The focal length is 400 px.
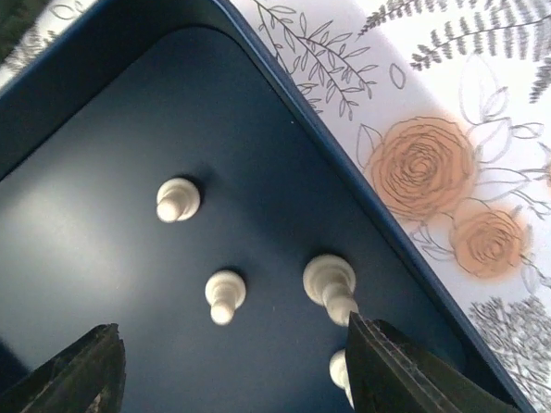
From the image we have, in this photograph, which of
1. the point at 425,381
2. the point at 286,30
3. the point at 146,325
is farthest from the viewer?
the point at 146,325

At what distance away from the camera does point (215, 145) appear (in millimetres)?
148

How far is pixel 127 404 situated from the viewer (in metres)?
0.169

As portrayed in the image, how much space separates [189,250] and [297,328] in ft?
0.181

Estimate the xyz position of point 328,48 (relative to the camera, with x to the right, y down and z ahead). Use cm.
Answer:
(1.9, -5.7, 14.4)

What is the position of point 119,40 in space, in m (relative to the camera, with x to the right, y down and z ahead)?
(-0.045, -0.049, 0.111)

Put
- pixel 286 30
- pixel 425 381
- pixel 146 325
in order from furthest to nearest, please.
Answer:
pixel 146 325 > pixel 286 30 > pixel 425 381

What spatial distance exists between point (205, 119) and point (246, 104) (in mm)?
16

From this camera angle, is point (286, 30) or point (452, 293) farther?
point (452, 293)

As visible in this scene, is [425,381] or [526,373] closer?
[425,381]

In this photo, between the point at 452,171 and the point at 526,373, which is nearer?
the point at 452,171

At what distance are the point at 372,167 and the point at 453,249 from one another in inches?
1.84

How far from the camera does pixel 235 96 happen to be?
145 millimetres

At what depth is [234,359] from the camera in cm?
16.7

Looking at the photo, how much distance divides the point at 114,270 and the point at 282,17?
116 millimetres

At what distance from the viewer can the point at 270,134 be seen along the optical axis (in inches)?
5.86

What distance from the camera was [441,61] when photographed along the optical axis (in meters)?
0.148

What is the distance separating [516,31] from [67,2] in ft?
0.524

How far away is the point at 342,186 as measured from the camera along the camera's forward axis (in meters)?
0.154

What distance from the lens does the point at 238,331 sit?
0.541ft

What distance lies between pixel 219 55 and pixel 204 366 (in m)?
0.126

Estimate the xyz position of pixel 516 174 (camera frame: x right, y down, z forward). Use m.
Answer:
(0.090, -0.012, 0.158)

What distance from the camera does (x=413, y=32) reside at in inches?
5.71
